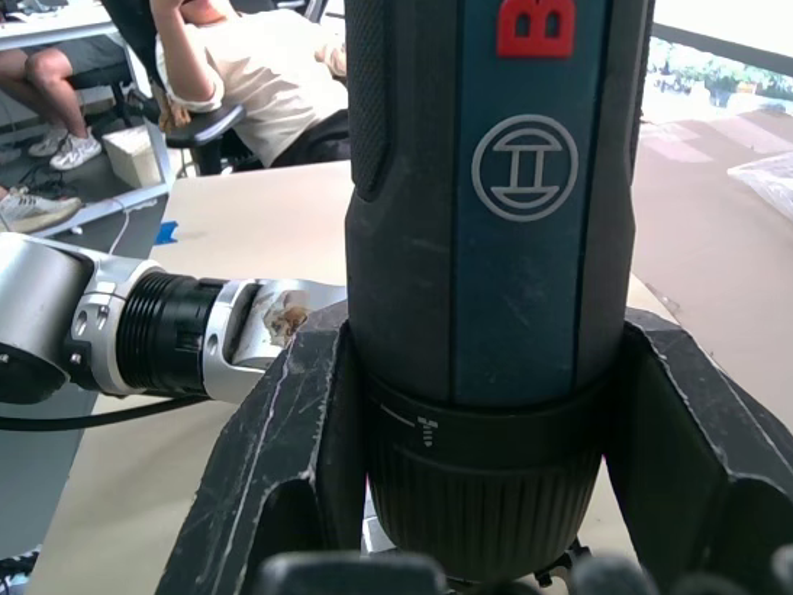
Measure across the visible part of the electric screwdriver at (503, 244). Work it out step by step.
Actual size ≈ 3.5 cm
Endpoints: (347, 244), (631, 244)
Size in the image = 631 − 347 = 284 px
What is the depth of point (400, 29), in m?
0.060
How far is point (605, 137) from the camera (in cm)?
6.3
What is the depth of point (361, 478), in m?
0.079
